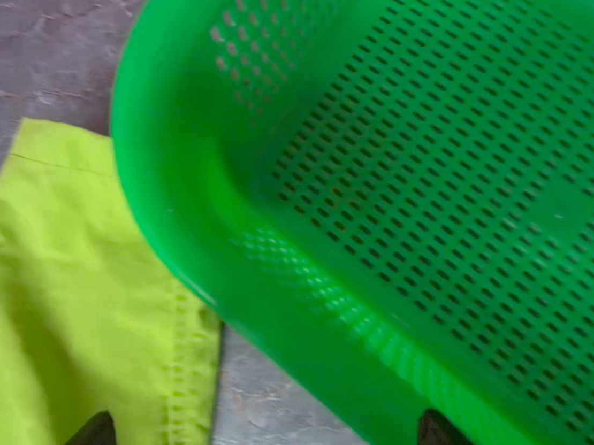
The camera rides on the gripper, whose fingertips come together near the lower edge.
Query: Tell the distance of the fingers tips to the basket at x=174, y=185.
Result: 0.075 metres away.
